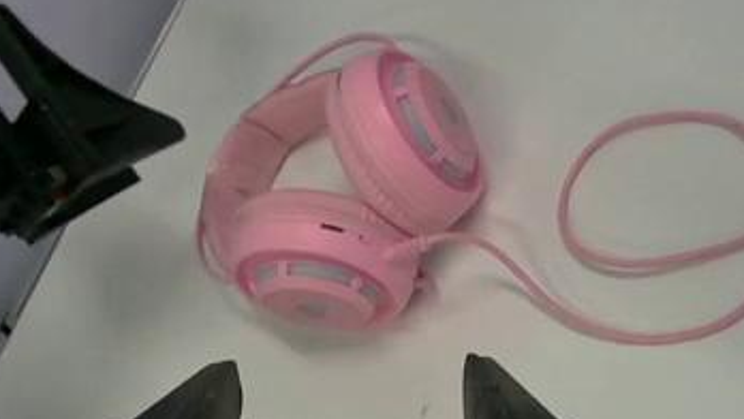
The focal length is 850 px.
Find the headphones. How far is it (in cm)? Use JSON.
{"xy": [321, 259], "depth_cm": 42.2}
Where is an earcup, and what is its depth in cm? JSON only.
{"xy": [403, 133], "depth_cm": 41.4}
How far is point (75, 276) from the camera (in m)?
0.706
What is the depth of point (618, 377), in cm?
39.7
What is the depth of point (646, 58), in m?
0.448
